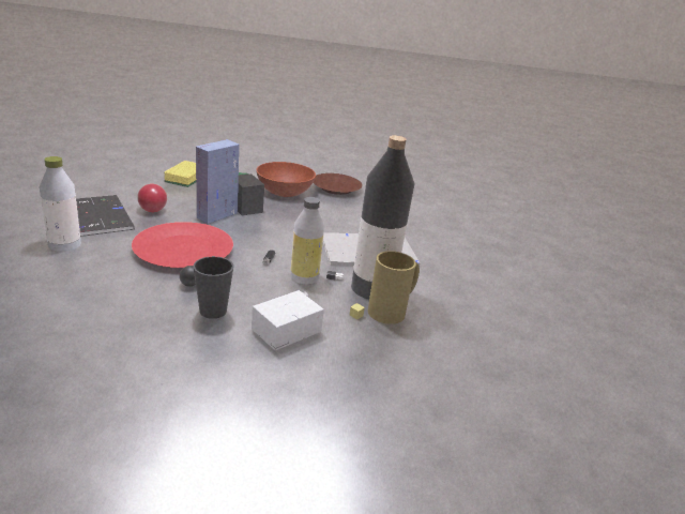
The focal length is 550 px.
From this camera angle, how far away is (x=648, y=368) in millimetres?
983

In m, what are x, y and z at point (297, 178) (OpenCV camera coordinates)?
(-0.128, -0.221, 1.550)

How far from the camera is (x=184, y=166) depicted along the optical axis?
1509 mm

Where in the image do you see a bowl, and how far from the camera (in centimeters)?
[285, 175], 155.4 centimeters

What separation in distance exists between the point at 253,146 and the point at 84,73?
1148 millimetres

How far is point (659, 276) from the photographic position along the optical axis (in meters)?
1.319

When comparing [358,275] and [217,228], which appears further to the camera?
[217,228]

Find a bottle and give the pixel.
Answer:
(59, 207)

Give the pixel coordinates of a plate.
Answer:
[337, 183]

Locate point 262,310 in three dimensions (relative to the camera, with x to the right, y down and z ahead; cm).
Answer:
(-13.3, 8.8, 91.9)

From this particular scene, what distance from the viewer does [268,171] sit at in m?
1.532

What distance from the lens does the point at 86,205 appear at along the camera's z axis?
1.274m

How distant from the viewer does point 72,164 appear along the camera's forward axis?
4.942 ft

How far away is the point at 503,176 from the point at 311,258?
3.375 feet

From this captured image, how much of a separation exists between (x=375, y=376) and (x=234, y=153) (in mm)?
653

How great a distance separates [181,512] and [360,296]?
54.7 centimetres

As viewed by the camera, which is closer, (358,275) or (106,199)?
(358,275)

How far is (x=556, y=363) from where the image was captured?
0.965 meters

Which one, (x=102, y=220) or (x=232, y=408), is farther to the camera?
(x=102, y=220)

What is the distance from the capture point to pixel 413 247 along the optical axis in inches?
51.20

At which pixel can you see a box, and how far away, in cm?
(249, 195), 133.0 cm
